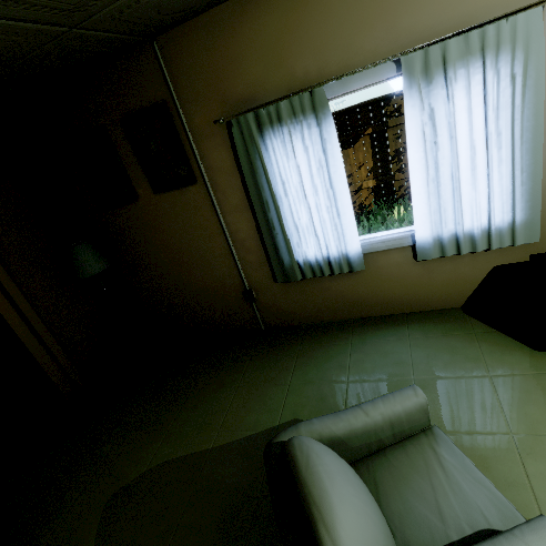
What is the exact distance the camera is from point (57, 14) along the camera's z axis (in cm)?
186

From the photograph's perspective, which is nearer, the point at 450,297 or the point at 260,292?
the point at 450,297

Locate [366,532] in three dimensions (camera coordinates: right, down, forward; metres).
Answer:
(0.31, 0.87, 1.14)

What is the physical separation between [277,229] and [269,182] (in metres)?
0.42

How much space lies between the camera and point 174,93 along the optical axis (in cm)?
301

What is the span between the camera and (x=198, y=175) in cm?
331

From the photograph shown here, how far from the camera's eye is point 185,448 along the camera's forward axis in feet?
8.88

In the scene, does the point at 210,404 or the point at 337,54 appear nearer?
the point at 337,54

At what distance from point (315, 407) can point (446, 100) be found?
2394 mm

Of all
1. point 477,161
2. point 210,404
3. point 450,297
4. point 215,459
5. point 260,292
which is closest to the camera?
point 215,459

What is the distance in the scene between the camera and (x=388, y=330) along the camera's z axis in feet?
10.8

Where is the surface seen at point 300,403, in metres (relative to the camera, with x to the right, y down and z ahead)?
(0.22, 1.05, 2.80)

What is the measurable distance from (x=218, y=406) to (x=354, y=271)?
1738 mm

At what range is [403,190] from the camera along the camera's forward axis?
7597mm

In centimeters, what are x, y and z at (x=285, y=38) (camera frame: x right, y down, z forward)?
(9, -167, 268)

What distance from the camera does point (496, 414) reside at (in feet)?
7.35

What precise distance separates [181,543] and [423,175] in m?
3.04

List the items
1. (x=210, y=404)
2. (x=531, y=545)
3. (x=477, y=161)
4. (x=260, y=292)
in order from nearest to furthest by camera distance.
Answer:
(x=531, y=545) → (x=477, y=161) → (x=210, y=404) → (x=260, y=292)

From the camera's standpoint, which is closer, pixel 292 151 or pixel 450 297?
pixel 292 151

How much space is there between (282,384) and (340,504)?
1.91 meters

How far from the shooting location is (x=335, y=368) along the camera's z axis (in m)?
3.04

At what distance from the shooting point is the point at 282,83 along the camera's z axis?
111 inches

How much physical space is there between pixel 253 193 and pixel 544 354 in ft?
8.36
